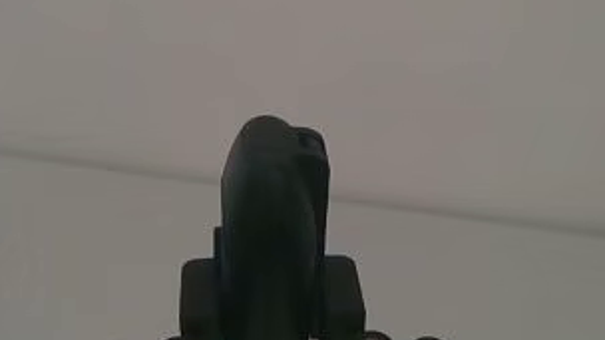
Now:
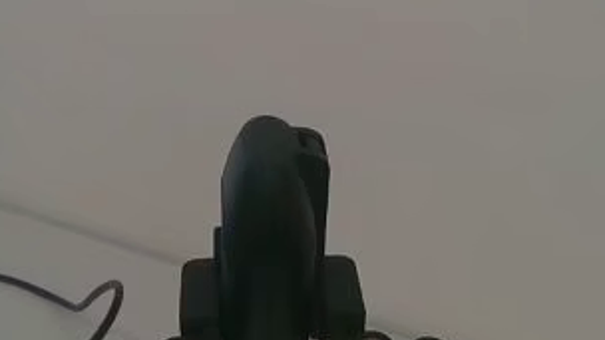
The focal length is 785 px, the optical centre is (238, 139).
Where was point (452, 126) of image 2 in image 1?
out of view
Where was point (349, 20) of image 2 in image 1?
out of view
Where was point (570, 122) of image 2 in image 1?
out of view
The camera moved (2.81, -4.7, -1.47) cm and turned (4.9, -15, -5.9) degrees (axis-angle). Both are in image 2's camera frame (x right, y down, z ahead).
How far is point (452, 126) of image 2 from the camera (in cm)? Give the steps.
Same point in image 1: out of view, so can't triangulate
Depth by eye ≈ 46.9 cm
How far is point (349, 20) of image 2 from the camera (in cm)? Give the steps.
Same point in image 1: out of view, so can't triangulate
Depth by eye ≈ 48.1 cm
